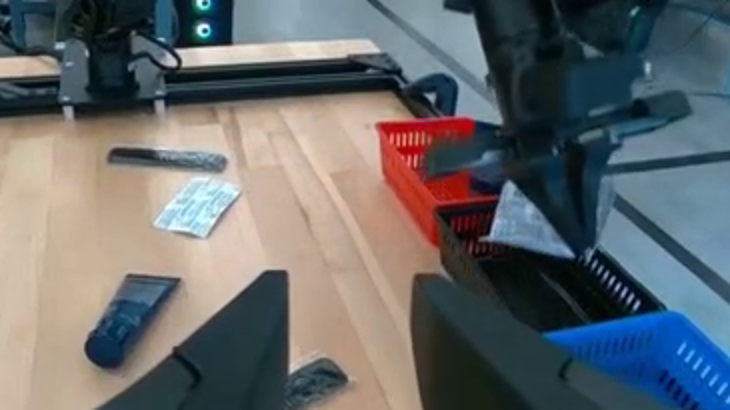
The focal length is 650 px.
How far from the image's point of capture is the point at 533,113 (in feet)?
1.449

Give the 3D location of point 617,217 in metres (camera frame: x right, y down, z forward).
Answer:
(0.816, 0.038, 2.218)

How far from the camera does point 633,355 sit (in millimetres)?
473

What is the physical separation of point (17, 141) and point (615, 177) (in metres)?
2.148

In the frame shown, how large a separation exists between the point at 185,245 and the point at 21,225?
0.153m

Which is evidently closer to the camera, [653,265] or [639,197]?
[653,265]

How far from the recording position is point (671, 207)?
2300 millimetres

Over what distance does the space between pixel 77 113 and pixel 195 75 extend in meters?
0.159

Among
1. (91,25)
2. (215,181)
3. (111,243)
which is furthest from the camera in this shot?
(91,25)

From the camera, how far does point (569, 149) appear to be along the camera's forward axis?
458mm

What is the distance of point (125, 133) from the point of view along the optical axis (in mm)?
717

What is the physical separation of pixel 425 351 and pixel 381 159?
1.907ft

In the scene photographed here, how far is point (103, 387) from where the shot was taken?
429 mm

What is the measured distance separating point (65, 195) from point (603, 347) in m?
0.486

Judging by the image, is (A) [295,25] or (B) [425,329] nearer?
(B) [425,329]

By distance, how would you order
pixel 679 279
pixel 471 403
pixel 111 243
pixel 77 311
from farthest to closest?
pixel 679 279 > pixel 111 243 > pixel 77 311 > pixel 471 403

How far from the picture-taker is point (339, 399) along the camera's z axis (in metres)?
0.447

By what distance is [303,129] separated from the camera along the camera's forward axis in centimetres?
76.9

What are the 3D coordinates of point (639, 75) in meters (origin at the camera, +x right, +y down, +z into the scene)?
(0.171, -0.082, 0.426)

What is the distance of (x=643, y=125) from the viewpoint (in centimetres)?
46.4

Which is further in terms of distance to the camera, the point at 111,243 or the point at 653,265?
the point at 653,265

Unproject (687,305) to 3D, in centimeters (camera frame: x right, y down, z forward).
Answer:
(87.4, 27.2, 187.7)

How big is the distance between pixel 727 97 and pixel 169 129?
10.109ft
